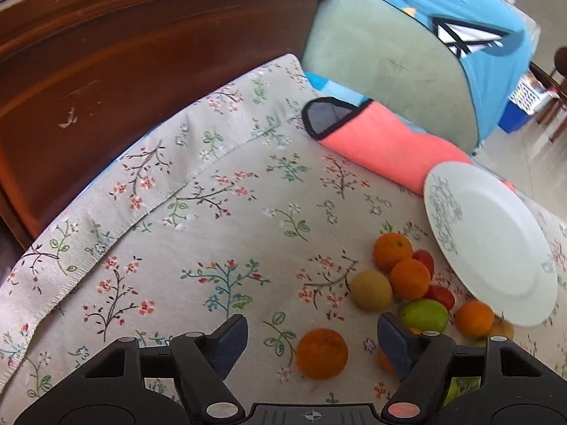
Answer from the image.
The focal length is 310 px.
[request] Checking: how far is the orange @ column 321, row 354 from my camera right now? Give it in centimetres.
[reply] 16.8 centimetres.
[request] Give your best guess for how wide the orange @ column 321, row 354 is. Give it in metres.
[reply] 0.031 metres.
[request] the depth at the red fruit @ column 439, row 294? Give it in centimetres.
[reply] 22.5 centimetres.
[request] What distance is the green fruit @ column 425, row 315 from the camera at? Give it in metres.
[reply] 0.201 metres.
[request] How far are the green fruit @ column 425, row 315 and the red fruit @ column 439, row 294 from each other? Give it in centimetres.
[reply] 3.3 centimetres.
